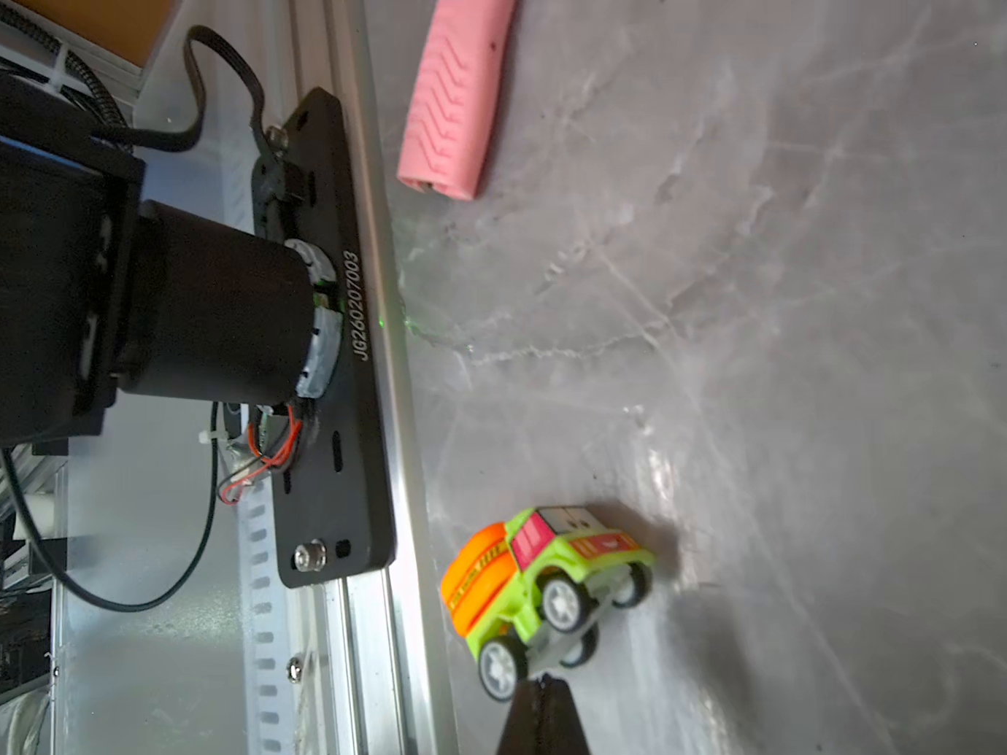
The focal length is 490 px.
how wide would u say the orange-topped green car is
Use metres.
0.049
please estimate depth for the orange drum
Use metres.
0.121
Tell me how far into the scene the orange-topped green car sits, measured from the camera. Use metres.
0.111
